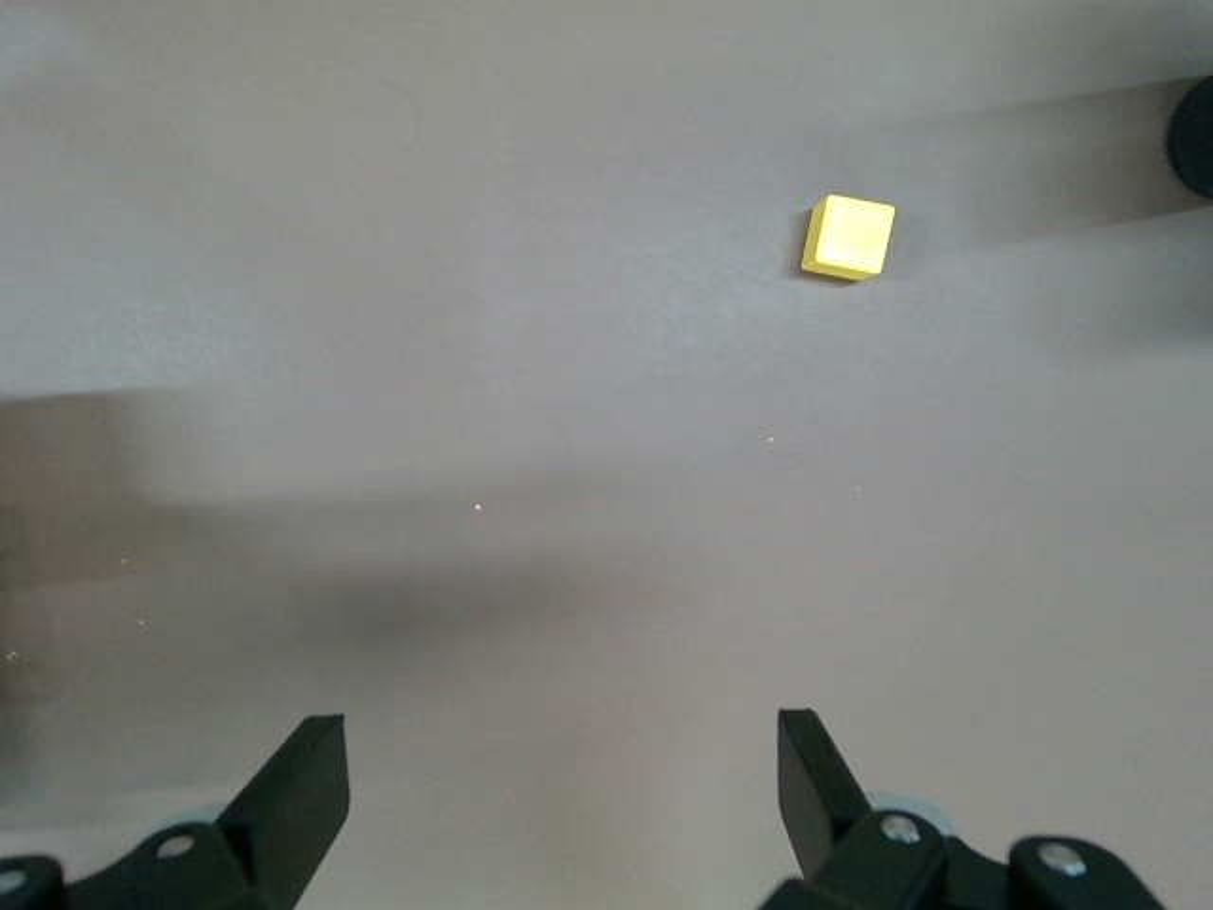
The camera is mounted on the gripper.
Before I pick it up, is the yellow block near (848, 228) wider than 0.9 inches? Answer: Yes.
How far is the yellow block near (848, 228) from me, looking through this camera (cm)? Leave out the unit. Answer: 51.8
